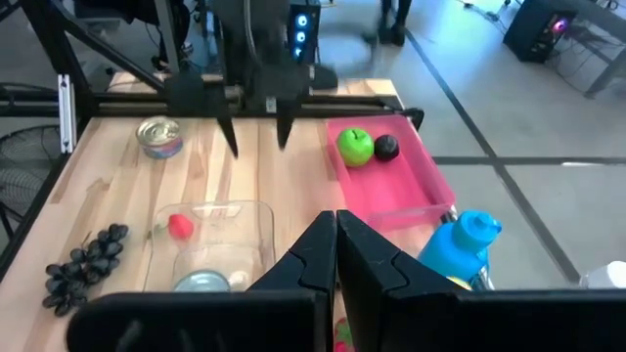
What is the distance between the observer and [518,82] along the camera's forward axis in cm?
288.6

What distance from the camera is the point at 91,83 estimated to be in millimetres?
701

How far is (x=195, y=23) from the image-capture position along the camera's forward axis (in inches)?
106.57

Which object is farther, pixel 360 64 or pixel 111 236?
pixel 360 64

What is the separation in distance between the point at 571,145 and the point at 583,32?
1.495 metres

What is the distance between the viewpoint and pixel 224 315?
0.112 ft

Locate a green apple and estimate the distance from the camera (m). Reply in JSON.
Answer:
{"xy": [357, 147], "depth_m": 0.642}

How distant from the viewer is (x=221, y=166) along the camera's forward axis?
0.656m

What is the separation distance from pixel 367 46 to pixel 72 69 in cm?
285.0

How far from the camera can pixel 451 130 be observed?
2276mm

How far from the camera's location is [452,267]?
0.415m

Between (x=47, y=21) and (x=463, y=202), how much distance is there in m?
1.885

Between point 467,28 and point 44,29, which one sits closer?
point 44,29

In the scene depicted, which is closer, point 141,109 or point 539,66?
point 141,109

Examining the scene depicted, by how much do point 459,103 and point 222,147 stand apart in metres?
2.362

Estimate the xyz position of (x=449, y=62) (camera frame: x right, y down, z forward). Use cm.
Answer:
(131.4, -106.0, 301.7)

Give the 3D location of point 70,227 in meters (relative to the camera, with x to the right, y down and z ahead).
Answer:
(-0.402, 0.090, 0.527)

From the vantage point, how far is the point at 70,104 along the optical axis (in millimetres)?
645
